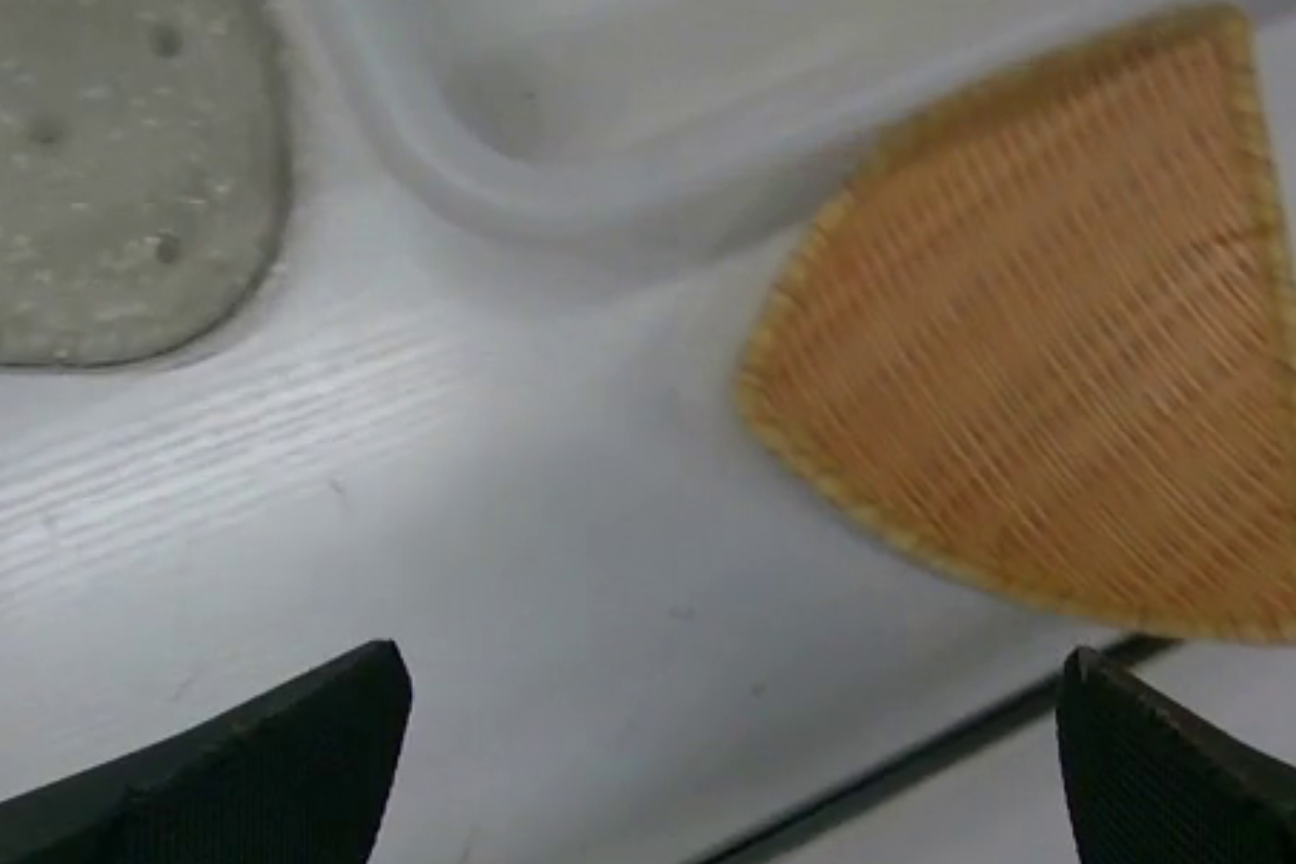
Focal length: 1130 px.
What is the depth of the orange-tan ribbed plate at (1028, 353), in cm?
40.2
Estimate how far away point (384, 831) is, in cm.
37.6
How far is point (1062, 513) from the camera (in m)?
0.415
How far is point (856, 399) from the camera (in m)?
0.391
